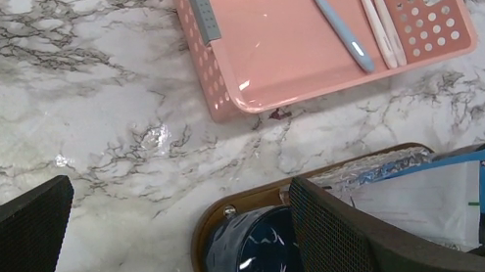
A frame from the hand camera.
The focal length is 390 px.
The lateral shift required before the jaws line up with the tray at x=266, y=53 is 8.2 centimetres right.
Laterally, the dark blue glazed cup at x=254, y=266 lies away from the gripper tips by 5.6 centimetres right.
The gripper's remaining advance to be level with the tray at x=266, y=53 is 25.0 centimetres.
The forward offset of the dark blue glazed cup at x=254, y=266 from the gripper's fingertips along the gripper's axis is 4.5 centimetres.
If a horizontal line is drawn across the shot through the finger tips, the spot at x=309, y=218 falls below it.
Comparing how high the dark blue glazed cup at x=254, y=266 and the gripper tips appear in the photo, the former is lower.
